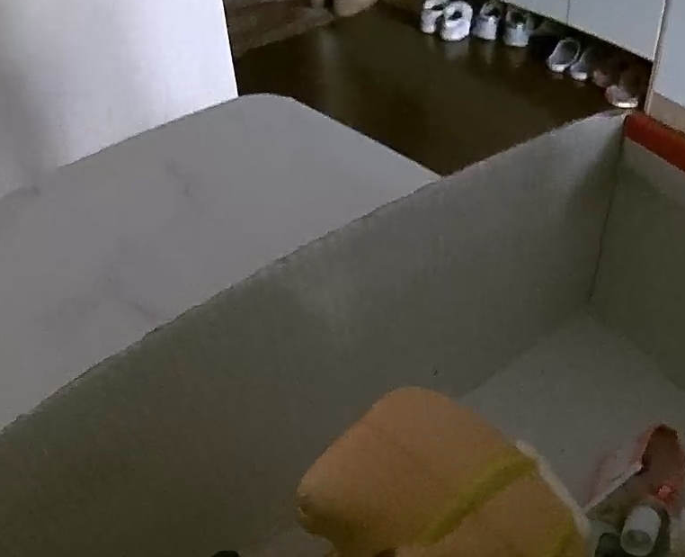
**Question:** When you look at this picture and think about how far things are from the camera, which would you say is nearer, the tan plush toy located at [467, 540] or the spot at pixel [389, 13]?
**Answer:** Closer: the tan plush toy located at [467, 540]

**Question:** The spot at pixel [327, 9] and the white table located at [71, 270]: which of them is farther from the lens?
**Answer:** The spot at pixel [327, 9] is further.

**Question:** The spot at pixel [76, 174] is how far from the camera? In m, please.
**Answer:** The camera is 0.44 m from the spot at pixel [76, 174].

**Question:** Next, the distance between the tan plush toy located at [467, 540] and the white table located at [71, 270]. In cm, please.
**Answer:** About 31 cm.

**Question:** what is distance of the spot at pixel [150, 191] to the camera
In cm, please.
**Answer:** Its depth is about 41 cm.

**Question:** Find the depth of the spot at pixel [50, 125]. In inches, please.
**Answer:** Close to 43 in.

